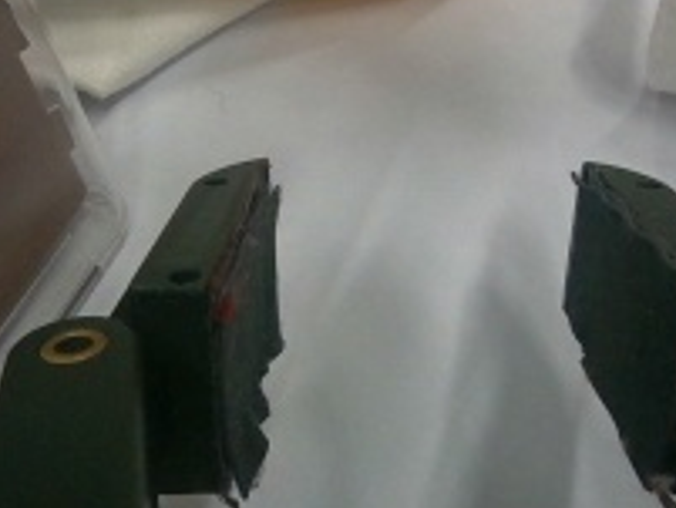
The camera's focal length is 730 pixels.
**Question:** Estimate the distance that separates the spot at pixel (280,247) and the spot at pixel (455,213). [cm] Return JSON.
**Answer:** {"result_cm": 3.3}

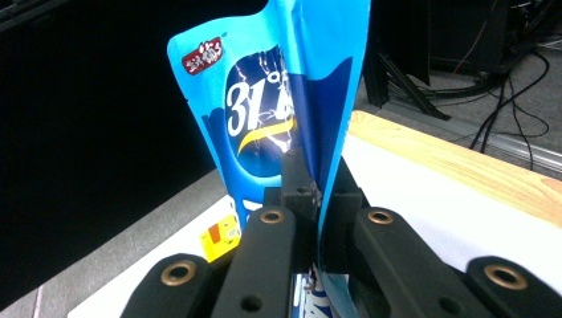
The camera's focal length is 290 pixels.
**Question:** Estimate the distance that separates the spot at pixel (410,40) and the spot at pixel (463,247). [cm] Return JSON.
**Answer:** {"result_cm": 120.7}

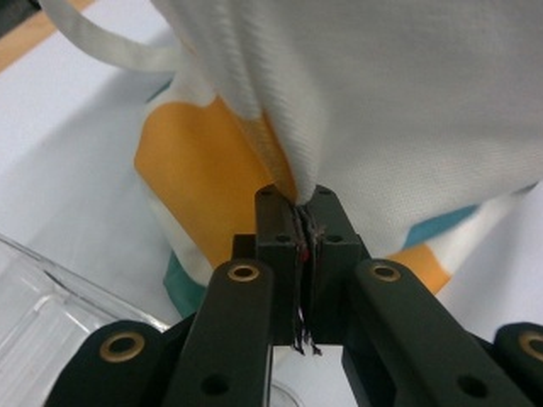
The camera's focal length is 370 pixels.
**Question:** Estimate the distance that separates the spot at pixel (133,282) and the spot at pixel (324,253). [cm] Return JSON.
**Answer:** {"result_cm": 16.3}

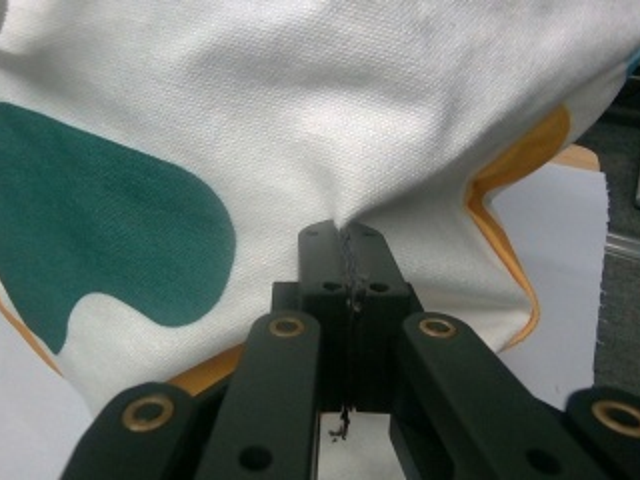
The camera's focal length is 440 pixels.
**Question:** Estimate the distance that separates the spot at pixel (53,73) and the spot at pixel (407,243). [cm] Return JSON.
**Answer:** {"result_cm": 13.4}

